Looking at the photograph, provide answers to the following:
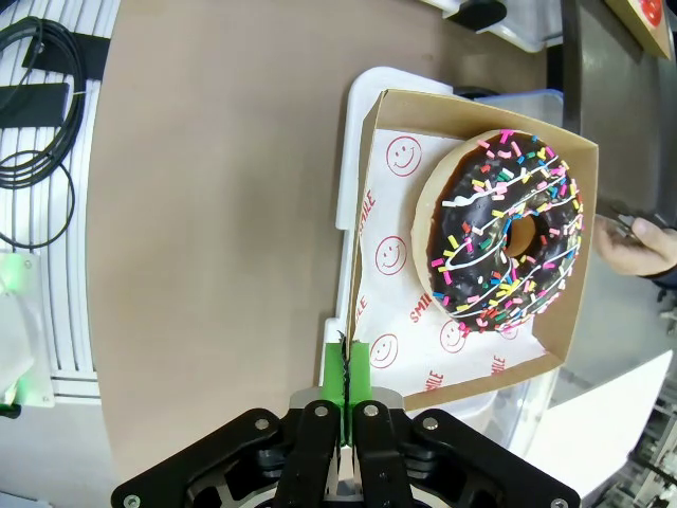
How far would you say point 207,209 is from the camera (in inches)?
14.14

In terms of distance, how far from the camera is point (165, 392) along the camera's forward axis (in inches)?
14.87

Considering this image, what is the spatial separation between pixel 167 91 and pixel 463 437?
0.368 m

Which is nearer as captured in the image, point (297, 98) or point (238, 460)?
point (238, 460)

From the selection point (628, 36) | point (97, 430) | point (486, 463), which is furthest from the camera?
point (97, 430)

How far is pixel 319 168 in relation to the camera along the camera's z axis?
394 millimetres

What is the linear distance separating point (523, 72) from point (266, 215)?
1.418ft

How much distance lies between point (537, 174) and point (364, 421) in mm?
134

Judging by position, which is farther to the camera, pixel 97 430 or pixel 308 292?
pixel 97 430

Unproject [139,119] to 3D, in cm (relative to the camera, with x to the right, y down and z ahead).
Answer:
(-19.0, -13.6, 31.4)

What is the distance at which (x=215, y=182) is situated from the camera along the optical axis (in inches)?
14.03

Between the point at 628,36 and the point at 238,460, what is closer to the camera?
the point at 238,460

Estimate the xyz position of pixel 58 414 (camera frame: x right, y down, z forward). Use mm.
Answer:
(-1215, 661, 1251)

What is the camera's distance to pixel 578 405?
79.7cm

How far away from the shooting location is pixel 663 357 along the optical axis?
3.597 ft

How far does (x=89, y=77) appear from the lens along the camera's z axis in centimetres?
37.9

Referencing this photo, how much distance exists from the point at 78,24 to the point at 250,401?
1.807 ft

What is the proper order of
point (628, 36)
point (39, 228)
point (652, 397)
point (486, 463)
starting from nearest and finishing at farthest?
point (486, 463) → point (628, 36) → point (39, 228) → point (652, 397)

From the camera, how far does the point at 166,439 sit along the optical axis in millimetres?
387

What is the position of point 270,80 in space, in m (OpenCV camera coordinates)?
(-0.069, -0.183, 0.354)

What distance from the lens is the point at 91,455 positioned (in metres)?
1.336

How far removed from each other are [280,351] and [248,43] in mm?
333

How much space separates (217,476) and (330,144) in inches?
14.19
